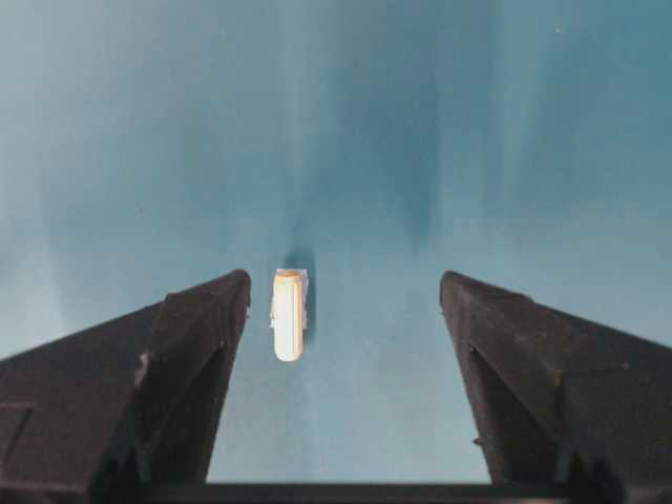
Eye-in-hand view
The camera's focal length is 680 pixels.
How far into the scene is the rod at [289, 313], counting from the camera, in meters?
I'd estimate 0.172 m.
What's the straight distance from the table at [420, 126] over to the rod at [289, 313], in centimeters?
Somewhere around 5.7 cm.
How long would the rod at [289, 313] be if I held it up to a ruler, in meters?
Around 0.024 m, longest side.
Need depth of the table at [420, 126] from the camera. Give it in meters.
The table at [420, 126] sits about 0.167 m away.
